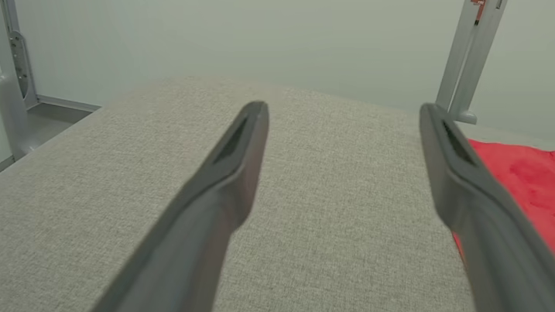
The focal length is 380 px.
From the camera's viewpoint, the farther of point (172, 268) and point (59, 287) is point (59, 287).
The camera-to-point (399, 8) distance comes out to 68.6 centimeters.
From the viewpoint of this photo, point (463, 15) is 66.2 centimeters away.
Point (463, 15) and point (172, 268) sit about 75.8 centimeters from each other.
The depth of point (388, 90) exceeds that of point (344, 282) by 52.3 centimeters.
